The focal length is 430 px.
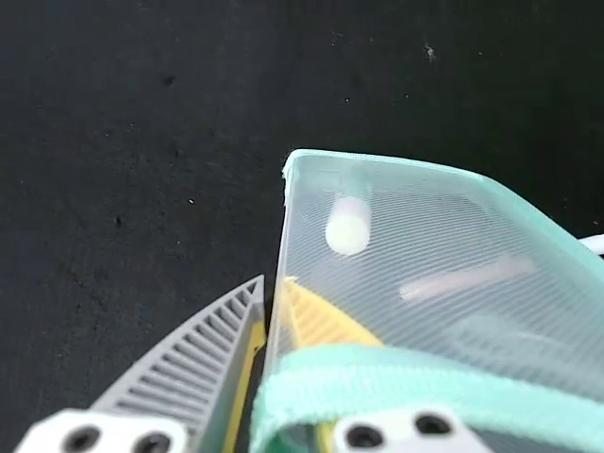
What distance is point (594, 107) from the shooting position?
0.249 meters

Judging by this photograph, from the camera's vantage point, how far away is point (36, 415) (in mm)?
242

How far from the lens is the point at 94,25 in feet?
0.801

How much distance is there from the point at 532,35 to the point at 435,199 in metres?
0.115

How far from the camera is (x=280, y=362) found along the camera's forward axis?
9.9 cm

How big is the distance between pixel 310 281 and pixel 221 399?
10.3 centimetres

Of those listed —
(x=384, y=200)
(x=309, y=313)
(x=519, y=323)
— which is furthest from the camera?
(x=384, y=200)

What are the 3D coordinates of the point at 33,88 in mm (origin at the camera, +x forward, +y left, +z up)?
(243, 146, 75)

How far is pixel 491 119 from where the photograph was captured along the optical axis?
245 millimetres

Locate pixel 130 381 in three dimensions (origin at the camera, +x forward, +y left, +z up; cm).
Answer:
(8.8, 3.3, -3.3)

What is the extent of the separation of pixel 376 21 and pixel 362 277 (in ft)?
0.494

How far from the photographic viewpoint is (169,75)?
242 mm

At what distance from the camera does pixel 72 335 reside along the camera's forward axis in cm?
24.3

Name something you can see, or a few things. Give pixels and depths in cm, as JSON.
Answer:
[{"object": "pouch", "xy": [426, 254], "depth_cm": 20.1}, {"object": "white cylinder", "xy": [346, 226], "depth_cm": 21.0}]

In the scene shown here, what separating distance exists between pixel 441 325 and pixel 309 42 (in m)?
0.167

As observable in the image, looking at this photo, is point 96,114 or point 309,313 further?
point 96,114

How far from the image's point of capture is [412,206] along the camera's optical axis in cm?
22.2

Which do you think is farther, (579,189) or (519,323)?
(579,189)
